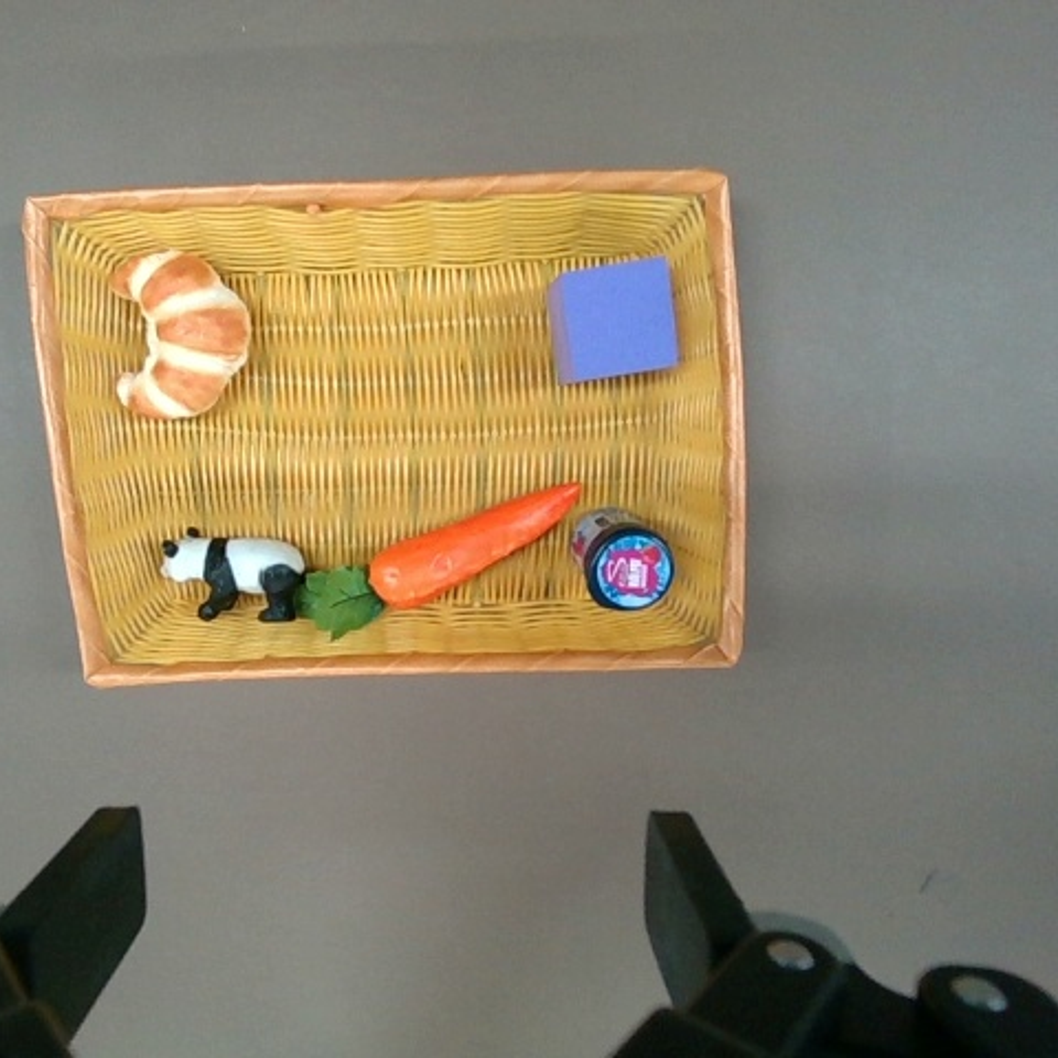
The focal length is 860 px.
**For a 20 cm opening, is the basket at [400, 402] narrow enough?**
nope

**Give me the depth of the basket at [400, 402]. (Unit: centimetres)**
54.6 cm

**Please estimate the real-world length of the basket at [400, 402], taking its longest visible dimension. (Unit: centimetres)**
39.6 cm

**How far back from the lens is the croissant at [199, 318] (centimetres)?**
49.2 cm

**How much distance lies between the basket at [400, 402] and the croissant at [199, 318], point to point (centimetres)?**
13.1 cm

